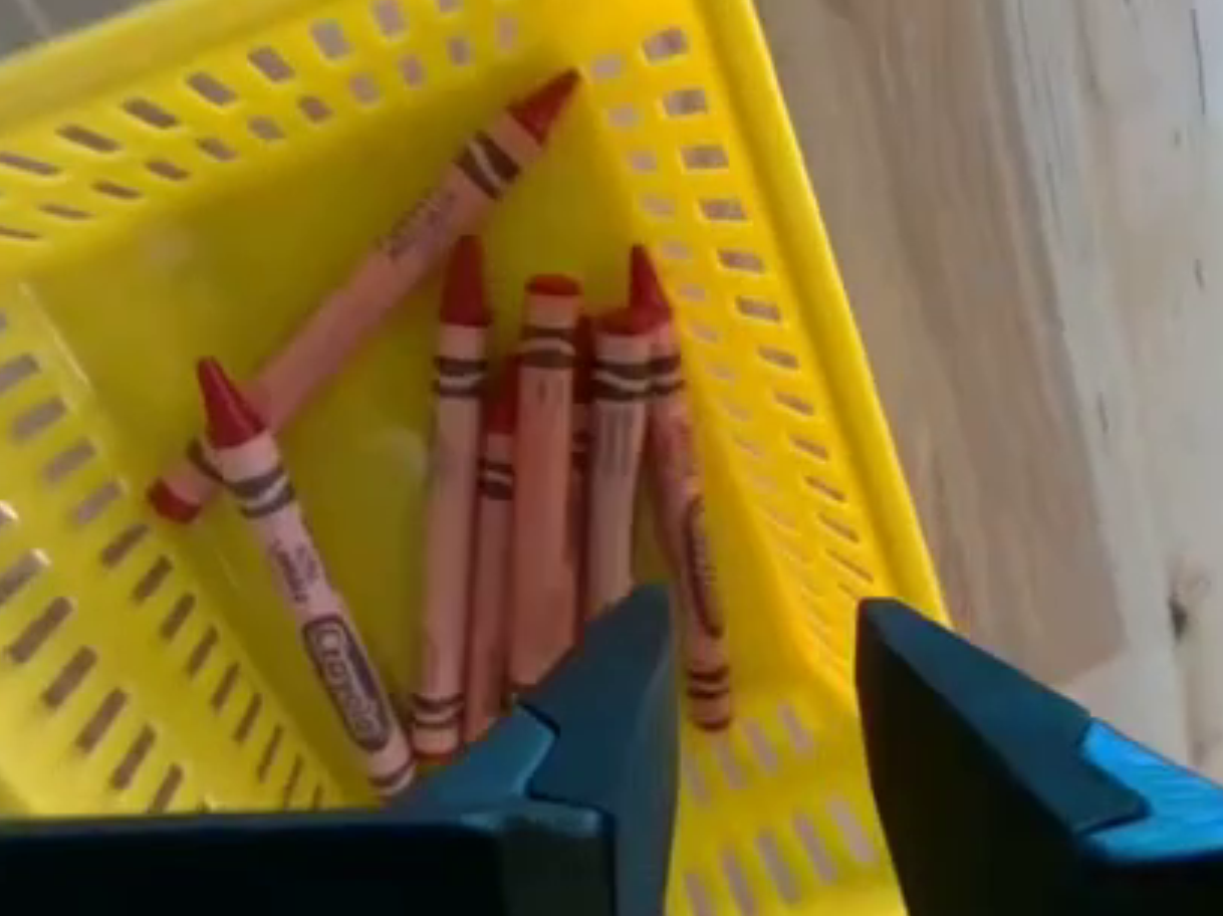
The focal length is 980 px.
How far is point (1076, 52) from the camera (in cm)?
17.6
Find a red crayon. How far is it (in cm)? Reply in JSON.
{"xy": [670, 429], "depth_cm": 16.6}
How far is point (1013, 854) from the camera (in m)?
0.07
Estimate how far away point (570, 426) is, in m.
0.16
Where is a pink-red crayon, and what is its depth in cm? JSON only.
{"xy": [510, 143], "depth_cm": 14.9}
